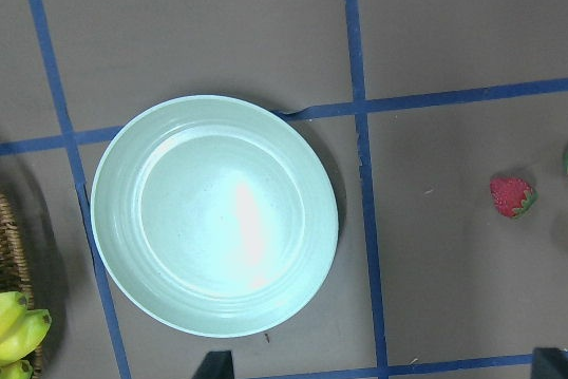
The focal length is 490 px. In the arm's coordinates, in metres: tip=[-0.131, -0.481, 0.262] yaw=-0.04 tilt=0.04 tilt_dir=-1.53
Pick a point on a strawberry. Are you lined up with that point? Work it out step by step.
Strawberry: pixel (514, 194)
Going straight down, the gripper lands at: (365, 210)
Error right in the picture ≈ 0.115 m
Error up in the picture ≈ 0.016 m
Picture right, in the arm's axes = (cos(yaw), sin(yaw)) = (cos(-0.04), sin(-0.04)) = (0.999, -0.040)
Picture up, in the arm's axes = (-sin(yaw), cos(yaw)) = (0.040, 0.999)
Move = error right × picture right + error up × picture up = 0.115 × (0.999, -0.040) + 0.016 × (0.040, 0.999) = (0.116, 0.011) m
New position = tip + move = (-0.131, -0.481) + (0.116, 0.011) = (-0.015, -0.470) m
Distance to move = √(0.116² + 0.011²) = 0.117 m
Lined up (within 0.02 m)? 0.117 ≥ 0.02, so no
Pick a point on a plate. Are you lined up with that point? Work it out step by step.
Plate: pixel (214, 212)
Going straight down, the gripper lands at: (365, 210)
Error right in the picture ≈ -0.125 m
Error up in the picture ≈ 0.000 m
Picture right, in the arm's axes = (cos(yaw), sin(yaw)) = (cos(-0.04), sin(-0.04)) = (0.999, -0.040)
Picture up, in the arm's axes = (-sin(yaw), cos(yaw)) = (0.040, 0.999)
Move = error right × picture right + error up × picture up = -0.125 × (0.999, -0.040) + 0.000 × (0.040, 0.999) = (-0.125, 0.005) m
New position = tip + move = (-0.131, -0.481) + (-0.125, 0.005) = (-0.256, -0.476) m
Distance to move = √((-0.125)² + 0.005²) = 0.125 m
Lined up (within 0.02 m)? 0.125 ≥ 0.02, so no
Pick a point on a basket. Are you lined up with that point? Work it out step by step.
Basket: pixel (15, 279)
Going straight down, the gripper lands at: (365, 210)
Error right in the picture ≈ -0.294 m
Error up in the picture ≈ -0.052 m
Picture right, in the arm's axes = (cos(yaw), sin(yaw)) = (cos(-0.04), sin(-0.04)) = (0.999, -0.040)
Picture up, in the arm's axes = (-sin(yaw), cos(yaw)) = (0.040, 0.999)
Move = error right × picture right + error up × picture up = -0.294 × (0.999, -0.040) + (-0.052) × (0.040, 0.999) = (-0.296, -0.040) m
New position = tip + move = (-0.131, -0.481) + (-0.296, -0.040) = (-0.427, -0.521) m
Distance to move = √((-0.296)² + (-0.040)²) = 0.299 m
Lined up (within 0.02 m)? 0.299 ≥ 0.02, so no
